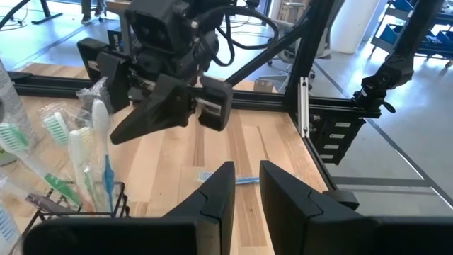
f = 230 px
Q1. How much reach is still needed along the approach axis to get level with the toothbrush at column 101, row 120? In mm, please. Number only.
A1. 92

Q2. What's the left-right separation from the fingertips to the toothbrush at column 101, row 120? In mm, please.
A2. left 120

